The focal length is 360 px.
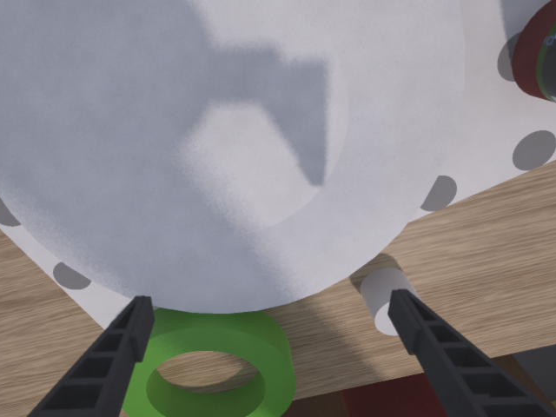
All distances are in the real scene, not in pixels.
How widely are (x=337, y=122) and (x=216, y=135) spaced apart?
0.187ft

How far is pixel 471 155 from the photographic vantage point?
0.636 feet

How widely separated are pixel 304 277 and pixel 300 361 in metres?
0.090

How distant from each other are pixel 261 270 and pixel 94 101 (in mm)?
119

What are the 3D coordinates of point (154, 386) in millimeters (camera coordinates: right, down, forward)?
(-84, 120, 237)

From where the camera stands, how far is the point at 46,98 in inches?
5.73

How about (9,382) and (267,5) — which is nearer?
(267,5)

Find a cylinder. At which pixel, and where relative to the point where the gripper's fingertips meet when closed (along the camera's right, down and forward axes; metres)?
[380,294], offset (0.060, 0.011, 0.066)

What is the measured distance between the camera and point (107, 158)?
0.546ft

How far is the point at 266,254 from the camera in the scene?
0.651 ft

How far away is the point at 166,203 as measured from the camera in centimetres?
18.2

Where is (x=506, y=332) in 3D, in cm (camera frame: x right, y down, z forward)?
(15.8, 8.6, 26.6)

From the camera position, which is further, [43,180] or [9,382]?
[9,382]

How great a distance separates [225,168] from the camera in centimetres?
17.6

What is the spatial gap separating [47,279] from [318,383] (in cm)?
20.1

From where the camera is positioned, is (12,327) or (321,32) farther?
(12,327)

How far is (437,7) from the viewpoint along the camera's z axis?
0.144m

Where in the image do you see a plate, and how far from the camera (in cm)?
(210, 135), 16.7 cm

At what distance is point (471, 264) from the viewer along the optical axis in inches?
9.10
